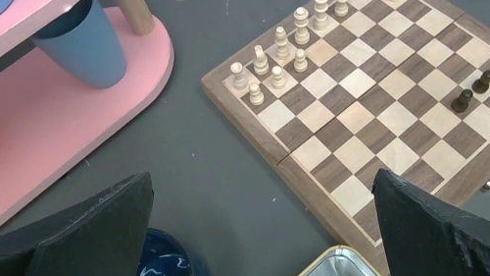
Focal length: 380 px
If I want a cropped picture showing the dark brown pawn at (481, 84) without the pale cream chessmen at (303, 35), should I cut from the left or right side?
Left
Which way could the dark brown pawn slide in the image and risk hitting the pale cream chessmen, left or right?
Left
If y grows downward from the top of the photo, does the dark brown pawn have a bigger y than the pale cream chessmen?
Yes
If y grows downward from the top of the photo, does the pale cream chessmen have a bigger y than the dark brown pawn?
No
